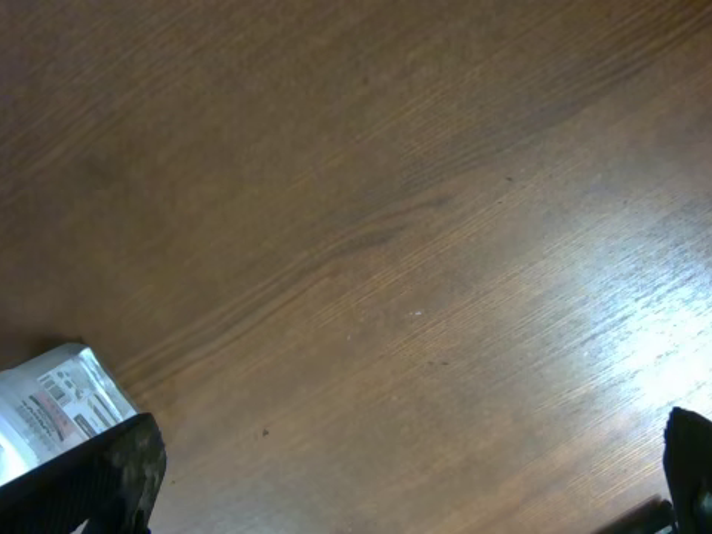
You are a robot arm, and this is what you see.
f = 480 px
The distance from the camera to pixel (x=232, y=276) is fourteen inches.
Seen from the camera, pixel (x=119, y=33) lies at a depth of thirteen inches.
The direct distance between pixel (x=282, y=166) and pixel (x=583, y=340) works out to ten inches.
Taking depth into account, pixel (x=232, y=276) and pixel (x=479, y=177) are eight inches apart.
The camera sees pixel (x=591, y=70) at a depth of thirteen inches.
